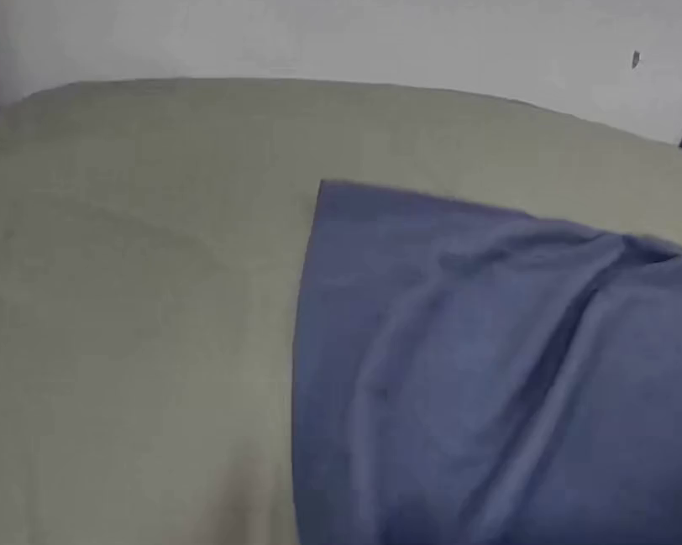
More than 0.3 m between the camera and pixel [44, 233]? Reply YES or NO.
YES

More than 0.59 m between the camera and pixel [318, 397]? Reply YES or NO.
NO

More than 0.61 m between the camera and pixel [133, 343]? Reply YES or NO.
NO

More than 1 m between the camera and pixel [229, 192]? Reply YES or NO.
NO

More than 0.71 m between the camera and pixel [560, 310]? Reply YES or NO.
NO

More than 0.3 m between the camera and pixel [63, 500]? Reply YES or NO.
NO

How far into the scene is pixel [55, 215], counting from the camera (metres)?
0.427

